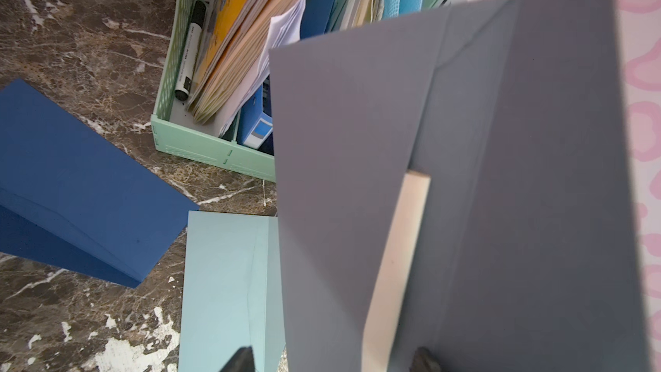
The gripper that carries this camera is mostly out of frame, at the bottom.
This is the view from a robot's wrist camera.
Operator: Is the paper at pixel [69, 206] located at the right of the gripper, in this picture? Yes or no?
Robot: No
Operator: Is the grey envelope located at the right of the gripper, in this picture? Yes or no?
Robot: Yes
Operator: In this picture, how far from the camera is the grey envelope? Report lengths in meters. Digits only.
Robot: 0.067
Operator: how far forward must the claw go to be level with the paper at pixel [69, 206]
Report lengths in meters. Digits only.
Robot: 0.202
